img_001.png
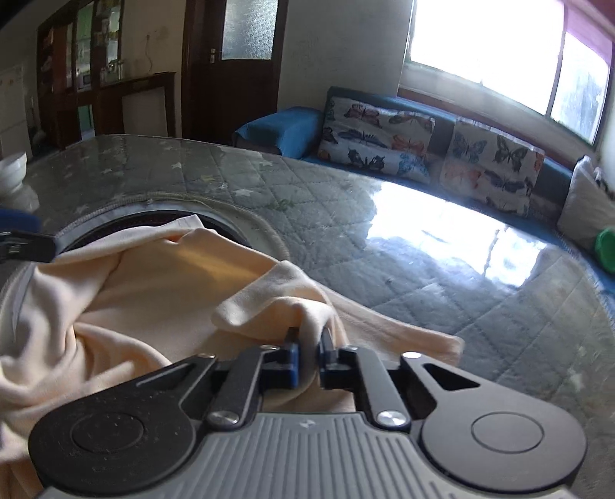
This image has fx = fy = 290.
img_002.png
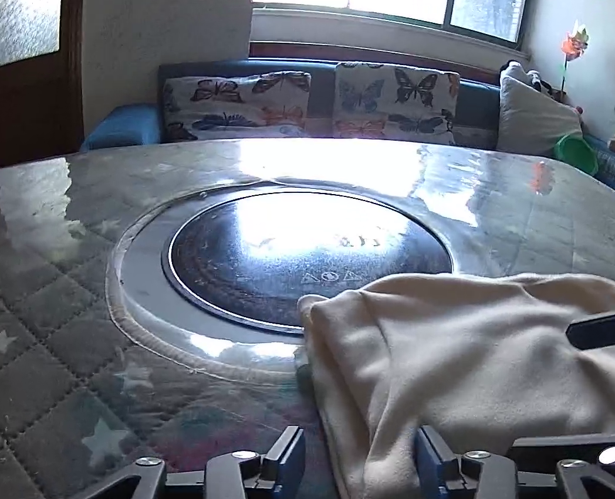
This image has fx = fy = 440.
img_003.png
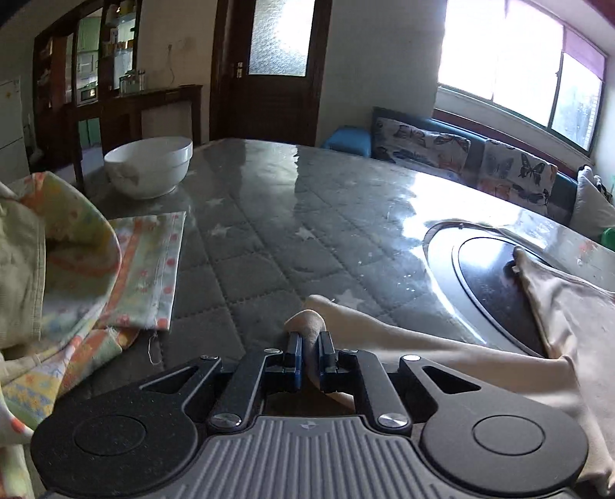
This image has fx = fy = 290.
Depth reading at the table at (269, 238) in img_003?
27.6 centimeters, roughly.
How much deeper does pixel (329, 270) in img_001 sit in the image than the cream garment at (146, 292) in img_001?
It's 7.6 centimeters deeper.
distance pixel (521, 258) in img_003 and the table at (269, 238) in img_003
It's about 30.6 centimeters.
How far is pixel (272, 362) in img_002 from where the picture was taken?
Close to 22.6 centimeters.
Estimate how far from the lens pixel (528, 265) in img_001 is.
Approximately 30.1 centimeters.
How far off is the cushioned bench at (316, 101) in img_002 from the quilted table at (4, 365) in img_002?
They're about 182.7 centimeters apart.
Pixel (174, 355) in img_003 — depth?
Roughly 16.0 centimeters.
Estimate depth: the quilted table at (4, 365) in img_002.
Looks like 20.5 centimeters.
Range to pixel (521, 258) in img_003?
Looks like 28.8 centimeters.
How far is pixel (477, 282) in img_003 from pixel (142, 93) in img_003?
I'd say 193.0 centimeters.
